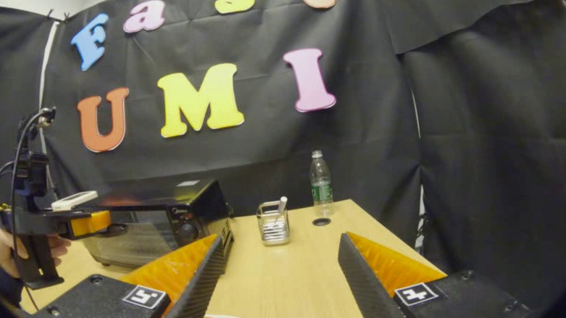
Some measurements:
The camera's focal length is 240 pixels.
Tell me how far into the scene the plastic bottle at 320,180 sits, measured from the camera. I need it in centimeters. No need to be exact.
68 centimeters.

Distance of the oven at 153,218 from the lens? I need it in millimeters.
386 millimeters.

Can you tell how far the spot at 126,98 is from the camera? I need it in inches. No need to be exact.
33 inches.

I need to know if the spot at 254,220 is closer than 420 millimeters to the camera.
No.

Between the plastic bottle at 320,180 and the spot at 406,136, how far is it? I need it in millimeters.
511 millimeters.

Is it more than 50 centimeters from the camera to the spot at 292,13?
Yes.

